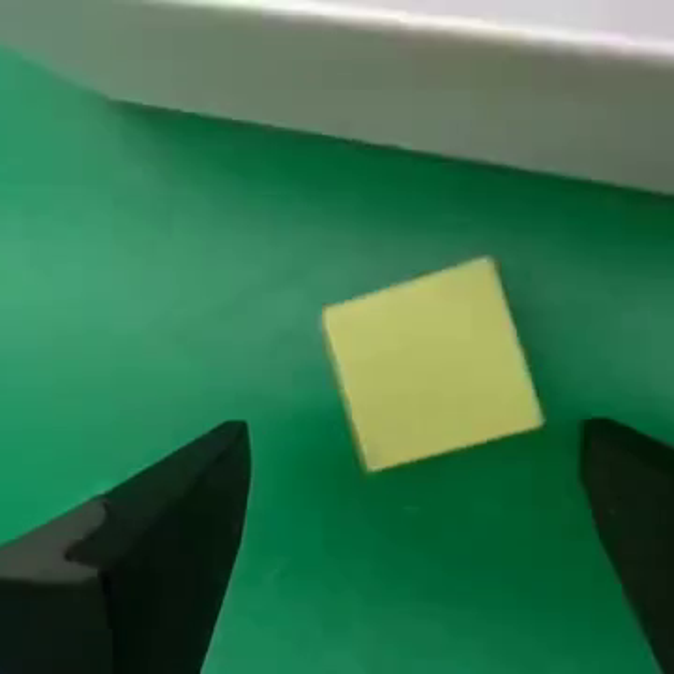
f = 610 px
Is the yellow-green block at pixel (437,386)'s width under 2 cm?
No
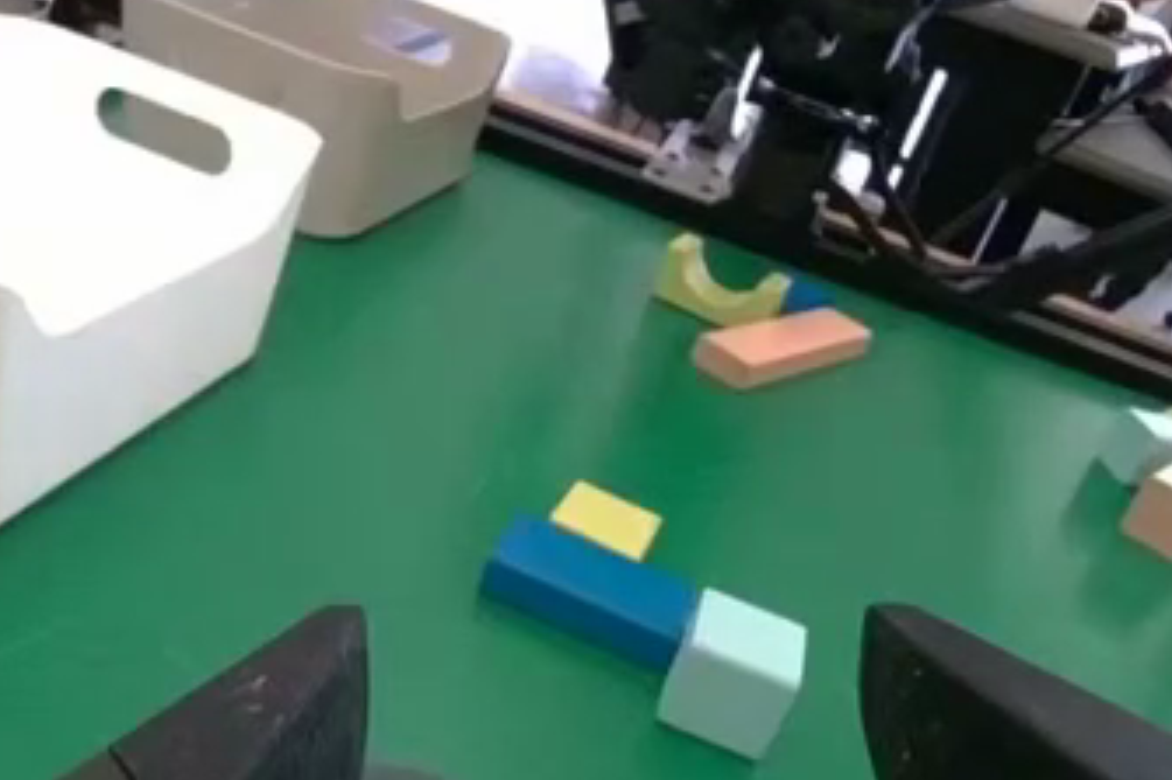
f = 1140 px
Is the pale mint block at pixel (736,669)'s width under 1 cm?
No
